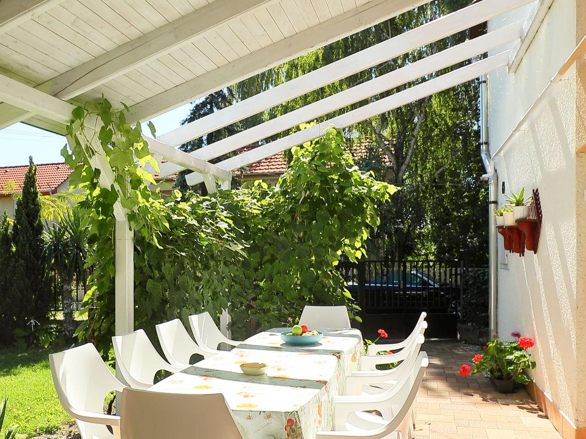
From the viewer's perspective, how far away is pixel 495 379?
20.8 feet

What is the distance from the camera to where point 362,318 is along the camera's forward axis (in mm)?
10492

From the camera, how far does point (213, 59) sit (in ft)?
14.7

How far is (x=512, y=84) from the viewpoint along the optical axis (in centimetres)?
753

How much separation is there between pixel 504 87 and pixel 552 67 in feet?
10.2

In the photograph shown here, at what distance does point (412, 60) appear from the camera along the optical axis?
12.4 m

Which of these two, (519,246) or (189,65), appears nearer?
(189,65)

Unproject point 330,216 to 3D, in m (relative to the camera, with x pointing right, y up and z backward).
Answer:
(0.37, 0.02, -6.64)

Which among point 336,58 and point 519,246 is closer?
point 519,246

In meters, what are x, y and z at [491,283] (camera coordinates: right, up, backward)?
(2.79, -0.95, -9.19)

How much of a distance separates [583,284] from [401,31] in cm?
949

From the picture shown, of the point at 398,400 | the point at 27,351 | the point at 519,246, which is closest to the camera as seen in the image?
the point at 398,400

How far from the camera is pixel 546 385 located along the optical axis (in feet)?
17.7

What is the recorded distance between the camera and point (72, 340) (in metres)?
8.59

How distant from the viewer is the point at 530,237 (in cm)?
606

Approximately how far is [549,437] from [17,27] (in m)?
4.49

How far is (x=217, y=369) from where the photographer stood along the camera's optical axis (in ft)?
11.1

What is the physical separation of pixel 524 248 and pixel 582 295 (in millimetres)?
1897

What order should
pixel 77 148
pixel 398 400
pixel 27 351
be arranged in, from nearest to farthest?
pixel 398 400 < pixel 77 148 < pixel 27 351

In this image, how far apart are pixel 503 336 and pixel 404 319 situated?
7.99 feet

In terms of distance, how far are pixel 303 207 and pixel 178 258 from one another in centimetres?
182

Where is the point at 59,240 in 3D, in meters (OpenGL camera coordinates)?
(-3.63, -0.33, -9.18)

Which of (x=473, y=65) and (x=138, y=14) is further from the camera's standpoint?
(x=473, y=65)
